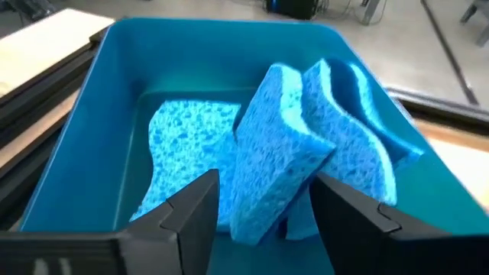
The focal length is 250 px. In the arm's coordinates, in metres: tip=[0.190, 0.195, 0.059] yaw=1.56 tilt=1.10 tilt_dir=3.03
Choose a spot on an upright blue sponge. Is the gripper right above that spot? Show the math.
Upright blue sponge: pixel (275, 167)
Going straight down, the gripper lands at: (268, 182)
Offset right in the picture ≈ 0.002 m
Offset up in the picture ≈ 0.006 m
Picture right, in the arm's axes = (cos(yaw), sin(yaw)) = (cos(1.56), sin(1.56)) = (0.011, 1.000)
Picture up, in the arm's axes = (-sin(yaw), cos(yaw)) = (-1.000, 0.011)
Move = offset right × picture right + offset up × picture up = 0.002 × (0.011, 1.000) + 0.006 × (-1.000, 0.011) = (-0.006, 0.002) m
Target = tip + move = (0.190, 0.195) + (-0.006, 0.002) = (0.184, 0.197) m
Length of the move = √((-0.006)² + 0.002²) = 0.006 m
Lined up (within 0.02 m)? 0.006 < 0.02, so yes
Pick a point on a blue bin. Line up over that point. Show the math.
Blue bin: pixel (99, 114)
Going straight down, the gripper lands at: (268, 182)
Offset right in the picture ≈ -0.098 m
Offset up in the picture ≈ 0.053 m
Picture right, in the arm's axes = (cos(yaw), sin(yaw)) = (cos(1.56), sin(1.56)) = (0.011, 1.000)
Picture up, in the arm's axes = (-sin(yaw), cos(yaw)) = (-1.000, 0.011)
Move = offset right × picture right + offset up × picture up = -0.098 × (0.011, 1.000) + 0.053 × (-1.000, 0.011) = (-0.054, -0.097) m
Target = tip + move = (0.190, 0.195) + (-0.054, -0.097) = (0.136, 0.098) m
Length of the move = √((-0.054)² + (-0.097)²) = 0.111 m
Lined up already (within 0.02 m)? 0.111 ≥ 0.02, so no
